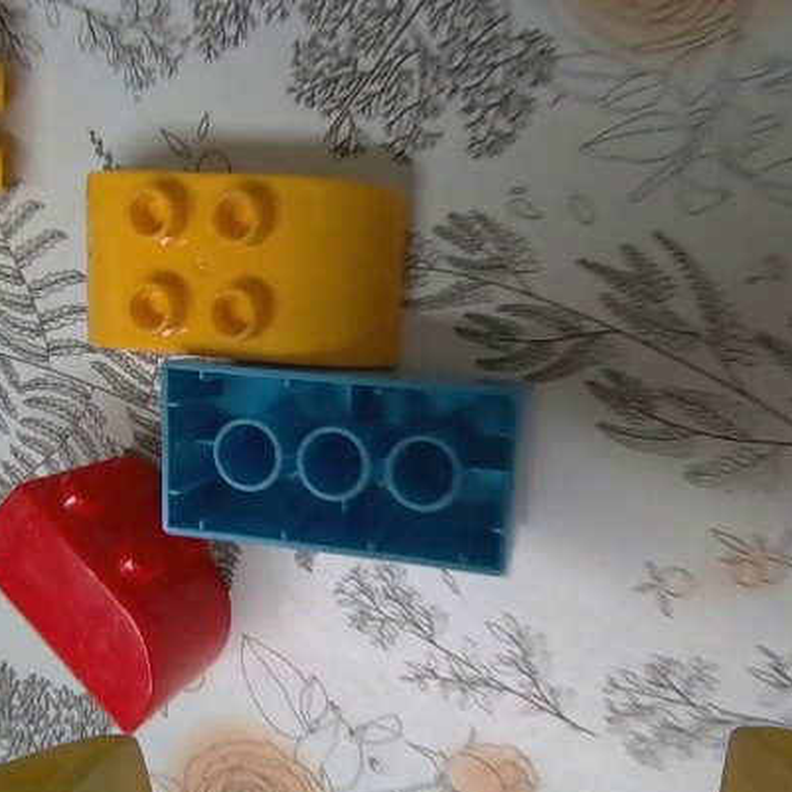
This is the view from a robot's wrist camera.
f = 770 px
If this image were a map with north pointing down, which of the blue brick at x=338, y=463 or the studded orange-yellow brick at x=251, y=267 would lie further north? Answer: the blue brick
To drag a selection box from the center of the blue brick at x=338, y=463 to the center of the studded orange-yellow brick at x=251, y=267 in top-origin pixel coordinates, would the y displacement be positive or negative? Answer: negative
